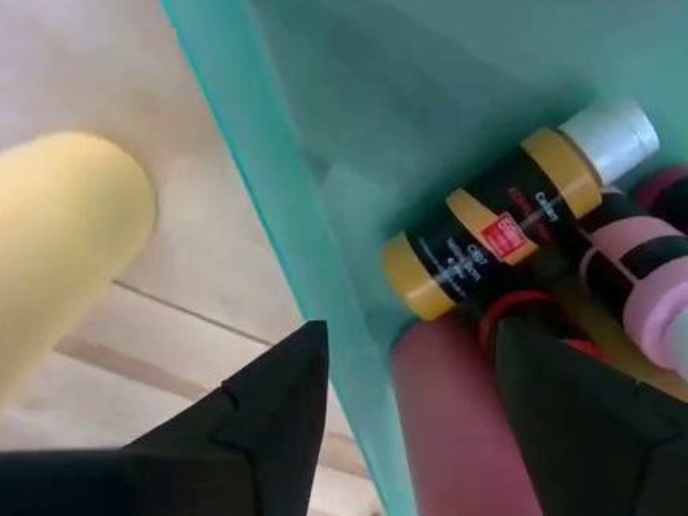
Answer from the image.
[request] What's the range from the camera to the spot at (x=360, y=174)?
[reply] About 19.2 centimetres.
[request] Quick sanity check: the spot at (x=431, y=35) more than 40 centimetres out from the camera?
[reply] Nope.
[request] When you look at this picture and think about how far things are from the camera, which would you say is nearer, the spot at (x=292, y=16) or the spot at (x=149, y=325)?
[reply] The spot at (x=292, y=16).
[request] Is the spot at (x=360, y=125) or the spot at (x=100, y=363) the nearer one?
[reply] The spot at (x=360, y=125).
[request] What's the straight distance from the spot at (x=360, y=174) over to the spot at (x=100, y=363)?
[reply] About 13.9 centimetres.
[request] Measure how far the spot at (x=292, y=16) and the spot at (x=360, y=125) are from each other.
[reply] About 4.2 centimetres.
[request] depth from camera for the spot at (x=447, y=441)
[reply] About 16.2 centimetres.
